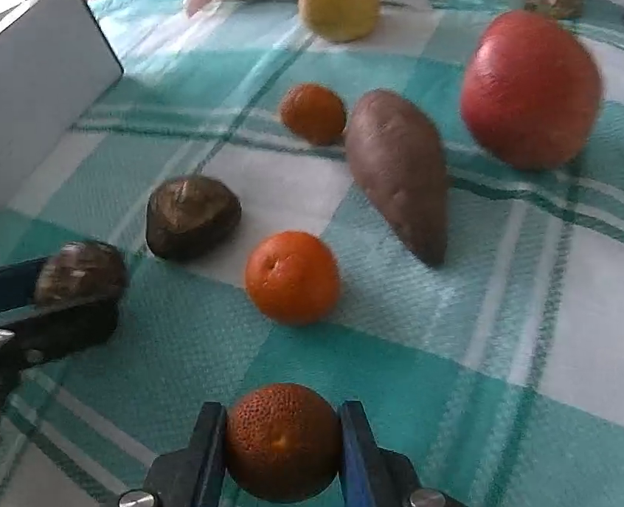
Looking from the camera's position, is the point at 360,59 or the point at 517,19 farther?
the point at 360,59

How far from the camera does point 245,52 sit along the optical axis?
0.30 metres

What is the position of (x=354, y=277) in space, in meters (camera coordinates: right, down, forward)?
(0.016, 0.009, 0.168)

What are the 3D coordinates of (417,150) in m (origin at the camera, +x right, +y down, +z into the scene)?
(0.039, -0.038, 0.160)

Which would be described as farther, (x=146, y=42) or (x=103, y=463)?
(x=146, y=42)

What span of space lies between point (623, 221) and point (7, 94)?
1.172 feet

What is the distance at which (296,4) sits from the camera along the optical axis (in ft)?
1.10

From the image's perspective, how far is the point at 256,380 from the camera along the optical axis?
5.98 inches

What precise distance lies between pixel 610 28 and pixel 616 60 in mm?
53

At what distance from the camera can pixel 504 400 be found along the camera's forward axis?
5.08 inches

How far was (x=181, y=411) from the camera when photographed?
0.15 meters

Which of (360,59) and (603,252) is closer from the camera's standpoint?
(603,252)

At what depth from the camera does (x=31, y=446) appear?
0.499 ft

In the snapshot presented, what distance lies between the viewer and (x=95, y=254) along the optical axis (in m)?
0.15

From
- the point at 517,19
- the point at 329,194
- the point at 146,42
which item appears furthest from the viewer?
the point at 146,42

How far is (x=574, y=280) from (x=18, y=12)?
13.93 inches

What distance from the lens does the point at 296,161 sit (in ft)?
0.70

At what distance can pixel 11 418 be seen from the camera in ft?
0.53

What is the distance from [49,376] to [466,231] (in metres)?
0.19

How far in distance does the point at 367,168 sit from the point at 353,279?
42mm

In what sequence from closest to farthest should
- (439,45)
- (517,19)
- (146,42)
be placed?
(517,19) < (439,45) < (146,42)

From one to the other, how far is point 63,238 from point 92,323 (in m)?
0.10

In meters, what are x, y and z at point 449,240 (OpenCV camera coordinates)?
(0.053, -0.005, 0.168)
